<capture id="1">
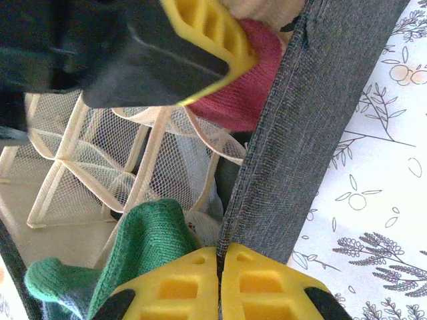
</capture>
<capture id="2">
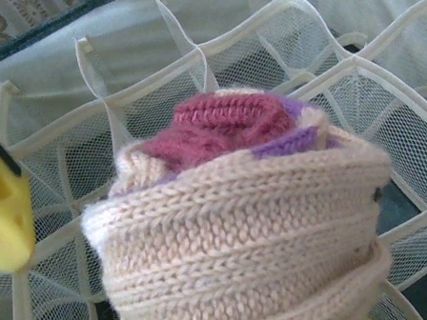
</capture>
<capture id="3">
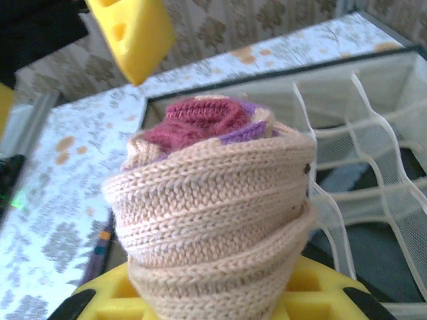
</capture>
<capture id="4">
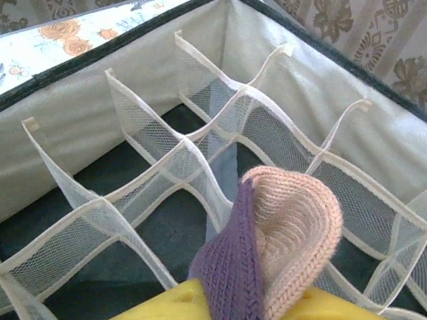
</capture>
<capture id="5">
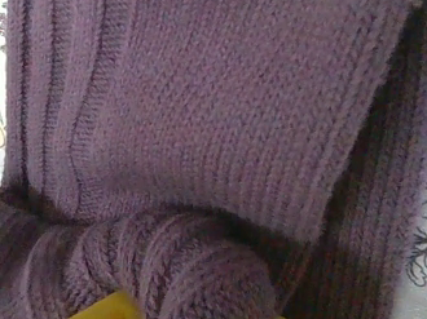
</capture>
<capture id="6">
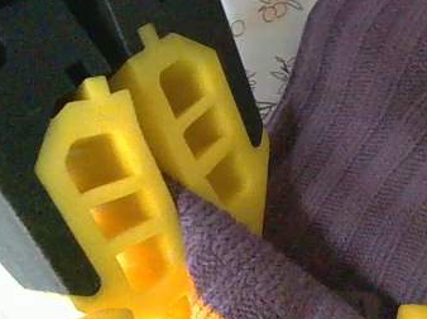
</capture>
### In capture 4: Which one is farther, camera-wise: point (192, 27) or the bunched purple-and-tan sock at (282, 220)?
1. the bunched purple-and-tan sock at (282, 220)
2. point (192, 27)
2

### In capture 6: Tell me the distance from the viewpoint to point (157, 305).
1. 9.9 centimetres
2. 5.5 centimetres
1

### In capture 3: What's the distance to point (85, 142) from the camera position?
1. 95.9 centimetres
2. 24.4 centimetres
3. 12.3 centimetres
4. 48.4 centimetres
4

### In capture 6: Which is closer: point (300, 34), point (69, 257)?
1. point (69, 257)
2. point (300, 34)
1

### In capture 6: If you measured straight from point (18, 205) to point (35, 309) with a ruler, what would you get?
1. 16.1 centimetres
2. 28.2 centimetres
1

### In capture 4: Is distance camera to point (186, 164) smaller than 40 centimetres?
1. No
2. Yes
2

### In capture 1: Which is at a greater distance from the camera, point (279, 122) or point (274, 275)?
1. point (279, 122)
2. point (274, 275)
1

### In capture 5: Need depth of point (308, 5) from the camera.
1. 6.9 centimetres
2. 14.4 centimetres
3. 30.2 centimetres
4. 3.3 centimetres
1

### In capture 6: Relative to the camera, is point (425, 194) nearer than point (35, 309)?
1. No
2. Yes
2

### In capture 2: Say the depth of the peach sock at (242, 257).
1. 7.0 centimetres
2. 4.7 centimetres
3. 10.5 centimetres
2

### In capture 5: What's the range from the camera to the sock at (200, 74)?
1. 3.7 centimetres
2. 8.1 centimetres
2

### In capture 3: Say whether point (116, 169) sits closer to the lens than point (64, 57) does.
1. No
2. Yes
2

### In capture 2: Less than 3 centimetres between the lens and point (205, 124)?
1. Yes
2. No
2

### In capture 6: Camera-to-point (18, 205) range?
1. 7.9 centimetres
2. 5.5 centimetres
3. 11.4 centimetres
1

